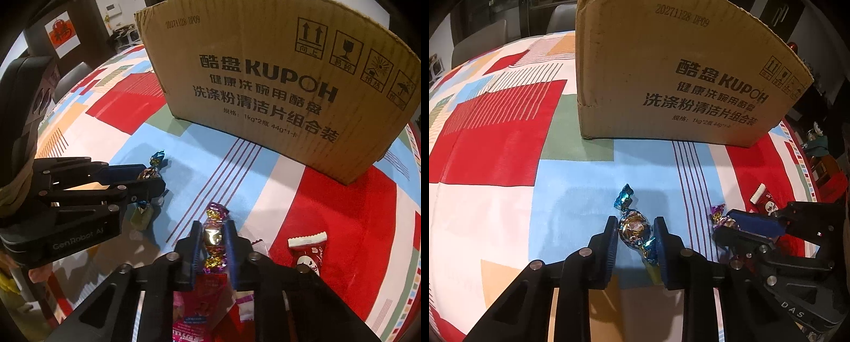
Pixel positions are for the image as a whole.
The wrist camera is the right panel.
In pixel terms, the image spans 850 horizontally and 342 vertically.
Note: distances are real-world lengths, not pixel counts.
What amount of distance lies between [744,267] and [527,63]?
426 mm

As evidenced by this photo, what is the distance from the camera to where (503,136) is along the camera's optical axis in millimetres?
143

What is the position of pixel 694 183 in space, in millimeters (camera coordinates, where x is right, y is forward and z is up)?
(55, 161, -13)

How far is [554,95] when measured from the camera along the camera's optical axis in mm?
187

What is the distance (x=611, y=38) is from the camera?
7.3 cm

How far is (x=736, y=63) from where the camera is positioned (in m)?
0.09

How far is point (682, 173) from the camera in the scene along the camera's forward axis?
0.16 metres

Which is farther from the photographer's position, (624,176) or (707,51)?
(624,176)

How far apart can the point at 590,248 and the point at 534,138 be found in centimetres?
13.5

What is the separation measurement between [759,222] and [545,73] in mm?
348

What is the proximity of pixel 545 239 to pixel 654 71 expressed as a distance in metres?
0.15

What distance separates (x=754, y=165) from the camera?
7.84 inches

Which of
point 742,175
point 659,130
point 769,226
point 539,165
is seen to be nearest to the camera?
point 769,226

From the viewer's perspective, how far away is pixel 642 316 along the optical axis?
0.09 metres

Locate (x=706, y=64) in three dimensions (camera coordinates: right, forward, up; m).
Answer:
(0.047, 0.094, 0.076)

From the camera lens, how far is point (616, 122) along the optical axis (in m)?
0.14

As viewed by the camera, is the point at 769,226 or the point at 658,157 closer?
the point at 769,226

